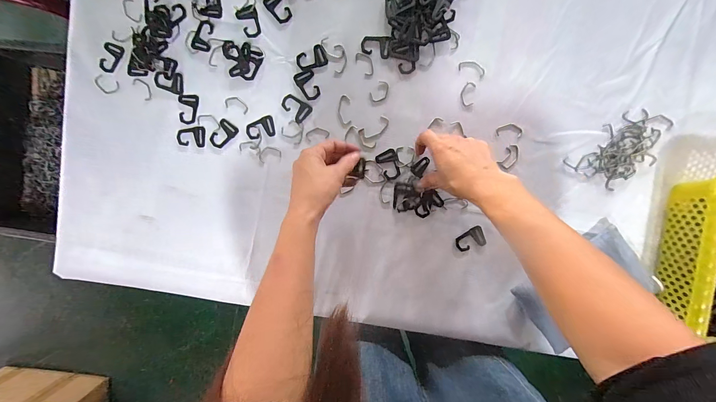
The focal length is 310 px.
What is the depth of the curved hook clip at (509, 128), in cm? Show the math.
Edges: (495, 129), (522, 131)
Physical size ≈ 3.8 cm
Size in the image = √((522 - 495)² + (131 - 129)²) = 27 px
Depth = focal length × physical size / size in the image = 310 × 3.8 / 27 = 43.6 cm
